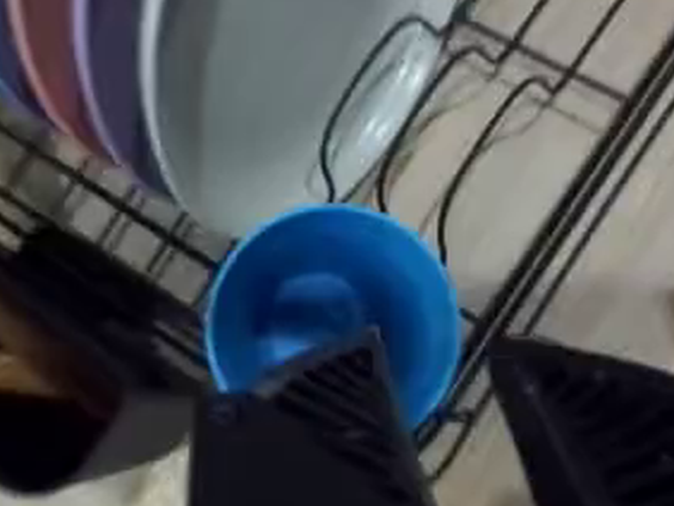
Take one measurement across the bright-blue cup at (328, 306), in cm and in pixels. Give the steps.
True size ≈ 7.6 cm
Edge pixels: (216, 283), (459, 333)
Size in the image = sqrt((459 - 216)^2 + (333 - 283)^2) = 248 px
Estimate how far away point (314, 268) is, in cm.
30.3
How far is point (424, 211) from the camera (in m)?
0.381
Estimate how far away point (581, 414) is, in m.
0.166
